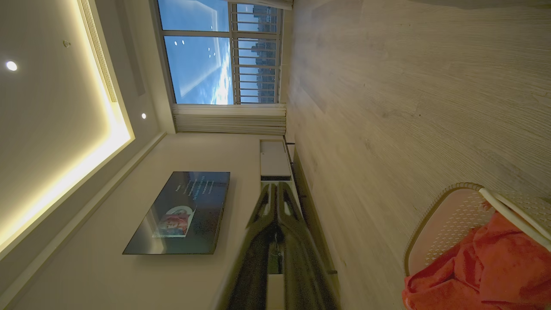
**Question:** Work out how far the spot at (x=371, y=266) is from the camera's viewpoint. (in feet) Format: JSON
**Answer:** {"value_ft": 3}

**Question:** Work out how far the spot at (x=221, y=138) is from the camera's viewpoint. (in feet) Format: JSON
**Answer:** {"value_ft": 13}

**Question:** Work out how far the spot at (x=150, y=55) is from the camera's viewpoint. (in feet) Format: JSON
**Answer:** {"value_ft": 11}

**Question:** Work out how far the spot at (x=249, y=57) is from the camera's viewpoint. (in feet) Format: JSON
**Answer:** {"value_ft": 13}

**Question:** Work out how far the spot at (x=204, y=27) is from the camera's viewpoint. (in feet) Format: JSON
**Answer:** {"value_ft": 12}

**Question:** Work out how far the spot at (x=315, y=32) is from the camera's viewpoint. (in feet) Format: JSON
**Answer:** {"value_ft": 7}

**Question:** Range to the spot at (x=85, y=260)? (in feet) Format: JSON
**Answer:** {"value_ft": 6}

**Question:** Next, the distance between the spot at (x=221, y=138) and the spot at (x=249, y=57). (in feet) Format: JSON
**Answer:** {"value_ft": 5}

